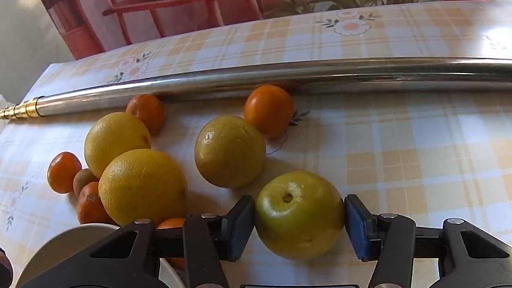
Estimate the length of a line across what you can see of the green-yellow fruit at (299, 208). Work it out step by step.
True size ≈ 4.1 cm
Edge pixels: (299, 170), (299, 260)
Size in the image = 260 - 170 = 90 px
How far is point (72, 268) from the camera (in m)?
0.05
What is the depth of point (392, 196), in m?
0.18
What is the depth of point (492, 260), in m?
0.06
